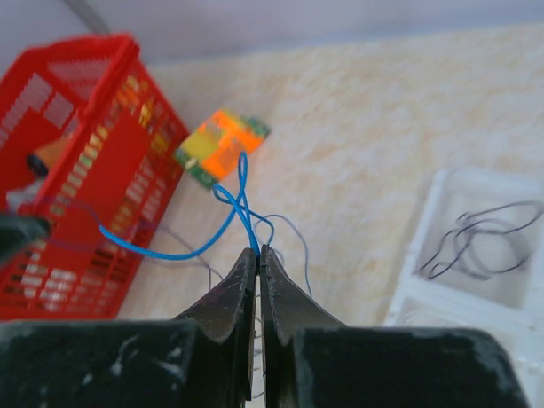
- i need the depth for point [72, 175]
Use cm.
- about 46.3 cm
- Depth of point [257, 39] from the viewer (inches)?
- about 29.4 in
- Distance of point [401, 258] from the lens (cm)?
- about 45.7 cm
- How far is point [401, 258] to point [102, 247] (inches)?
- about 17.3 in
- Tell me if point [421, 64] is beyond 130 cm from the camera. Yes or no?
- no
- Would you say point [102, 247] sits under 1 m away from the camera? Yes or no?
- yes
